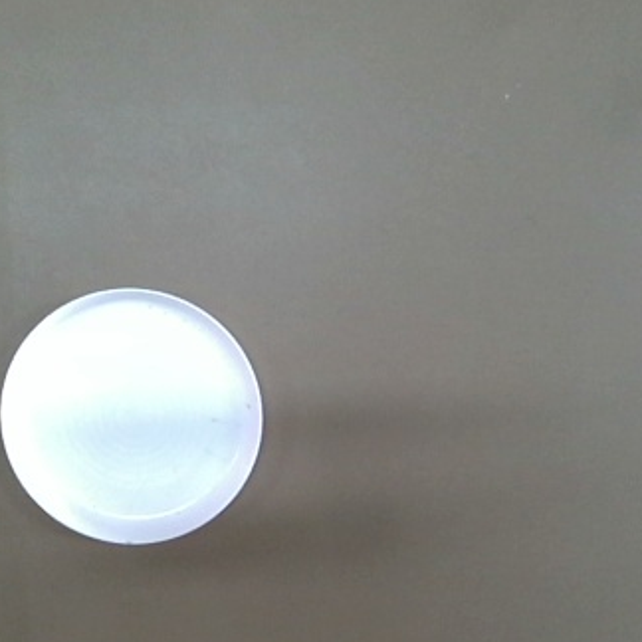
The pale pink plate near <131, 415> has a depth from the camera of 56 centimeters.
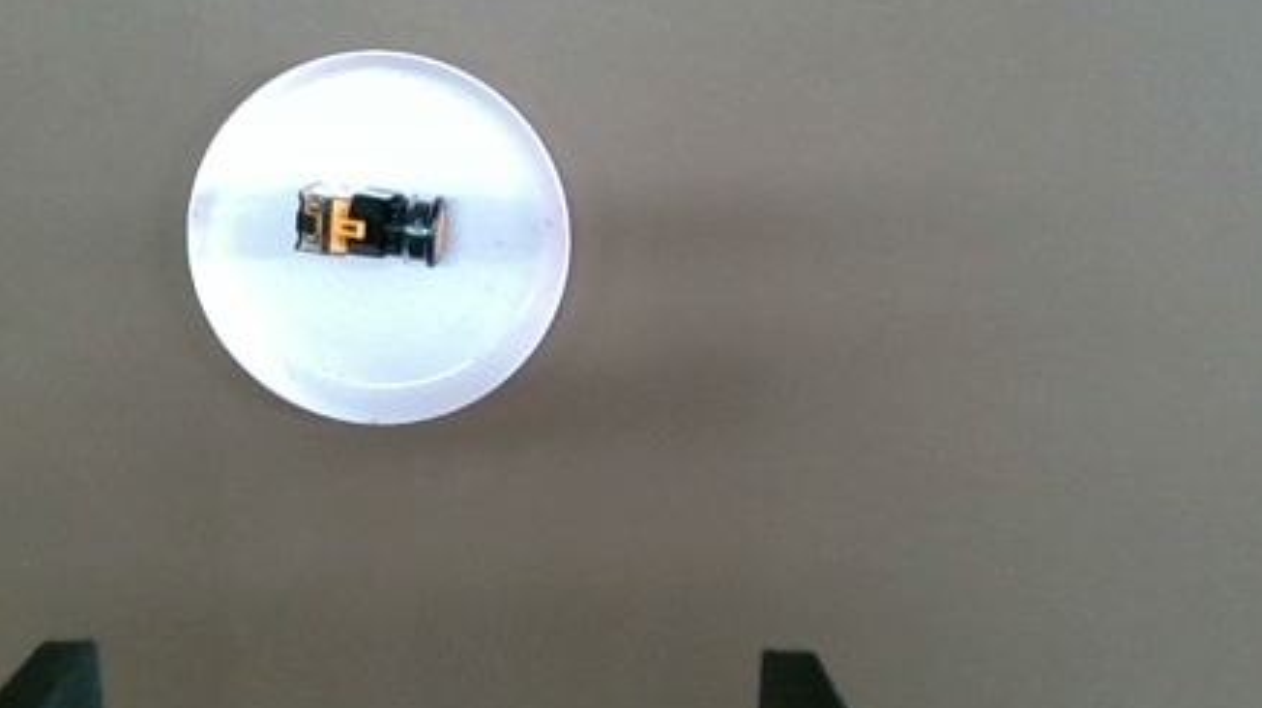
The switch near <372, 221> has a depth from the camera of 52 centimeters.
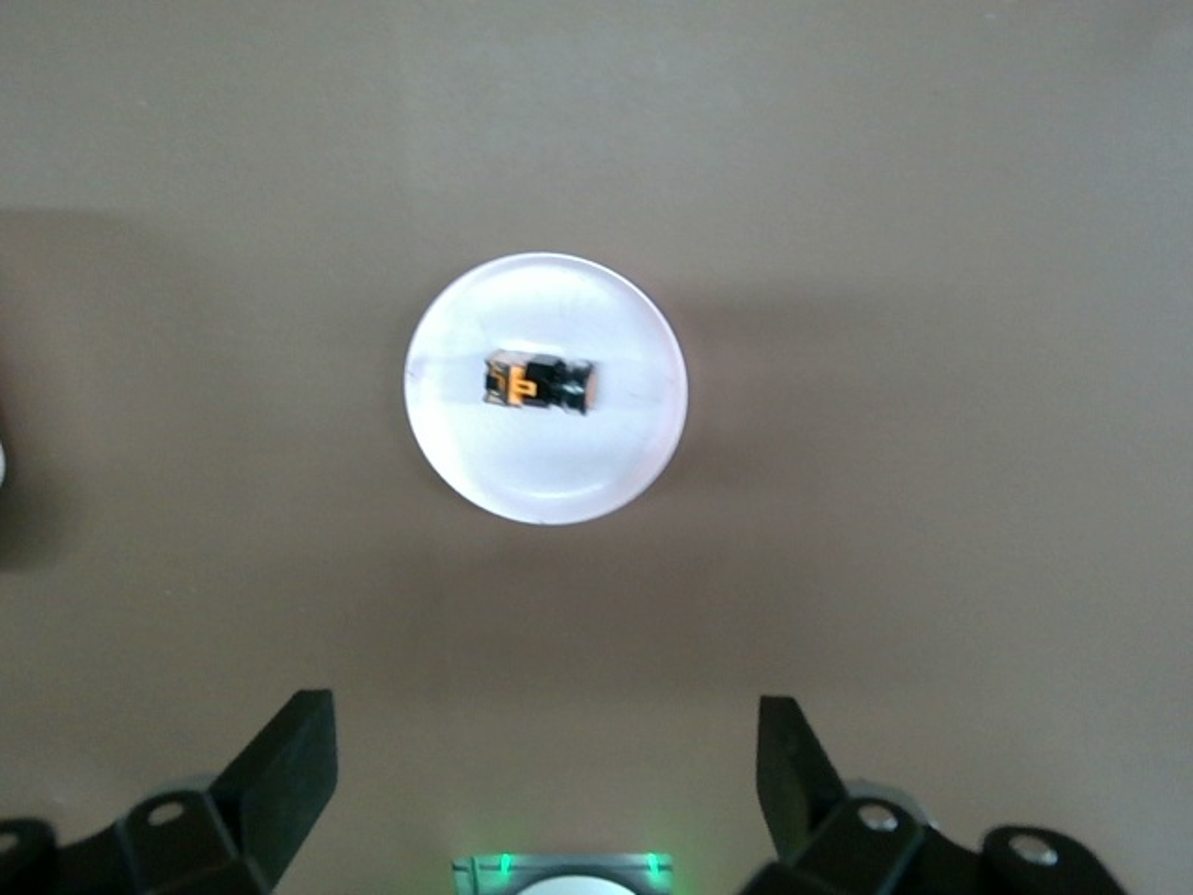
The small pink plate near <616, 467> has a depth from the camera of 51 centimeters.
